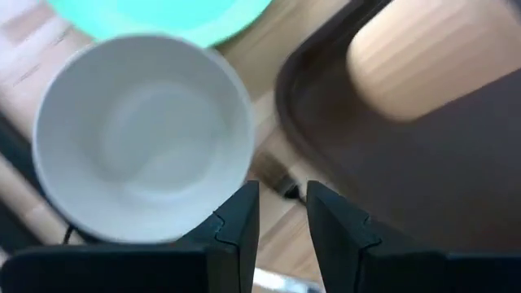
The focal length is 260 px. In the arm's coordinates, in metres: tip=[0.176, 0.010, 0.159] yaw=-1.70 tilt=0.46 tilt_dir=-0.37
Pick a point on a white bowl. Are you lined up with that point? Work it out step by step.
White bowl: at (143, 133)
Where the gripper would land: (254, 182)
Offset right in the image ≈ -0.113 m
Offset up in the image ≈ 0.049 m
Image right, in the arm's axes = (cos(yaw), sin(yaw)) = (cos(-1.70), sin(-1.70)) = (-0.129, -0.992)
Image up, in the arm's axes = (-sin(yaw), cos(yaw)) = (0.992, -0.129)
Move = offset right × image right + offset up × image up = -0.113 × (-0.129, -0.992) + 0.049 × (0.992, -0.129) = (0.063, 0.106) m
Goal = tip + move = (0.176, 0.010) + (0.063, 0.106) = (0.239, 0.116) m
Length of the move = √(0.063² + 0.106²) = 0.123 m
Lined up (within 0.02 m)? 0.123 ≥ 0.02, so no
